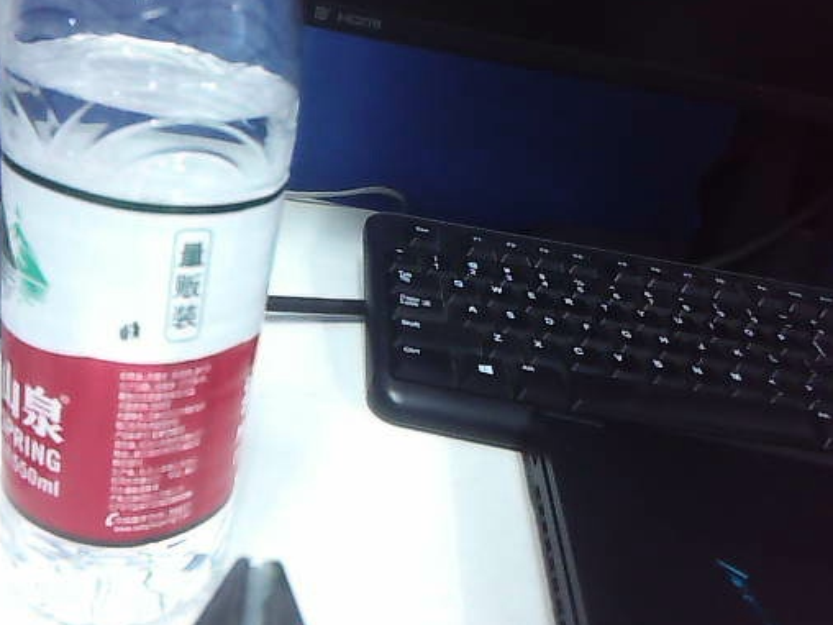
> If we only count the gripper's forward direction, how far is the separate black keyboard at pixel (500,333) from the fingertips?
21.4 centimetres.
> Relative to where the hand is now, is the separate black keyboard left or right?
Right.
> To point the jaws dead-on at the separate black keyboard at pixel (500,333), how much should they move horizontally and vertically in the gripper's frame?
Right: 8.3 centimetres, down: 10.7 centimetres.
